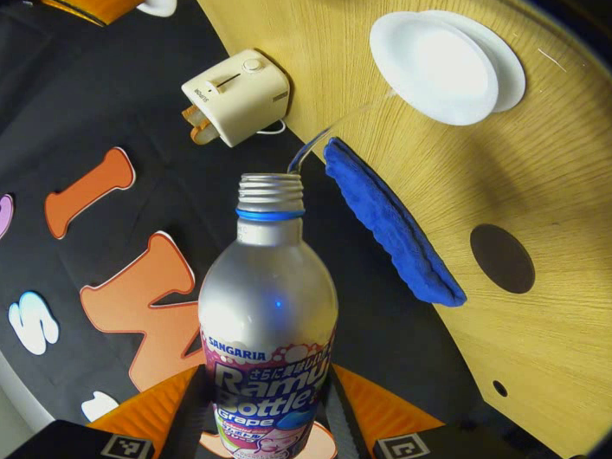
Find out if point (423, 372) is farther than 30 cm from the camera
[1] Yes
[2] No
1
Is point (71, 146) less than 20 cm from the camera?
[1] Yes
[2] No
2
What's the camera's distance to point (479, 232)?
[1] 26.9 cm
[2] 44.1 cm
1
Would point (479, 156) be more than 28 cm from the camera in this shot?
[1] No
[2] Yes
1
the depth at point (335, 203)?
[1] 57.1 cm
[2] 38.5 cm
1
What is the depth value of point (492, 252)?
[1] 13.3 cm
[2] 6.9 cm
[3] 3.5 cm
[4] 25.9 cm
4
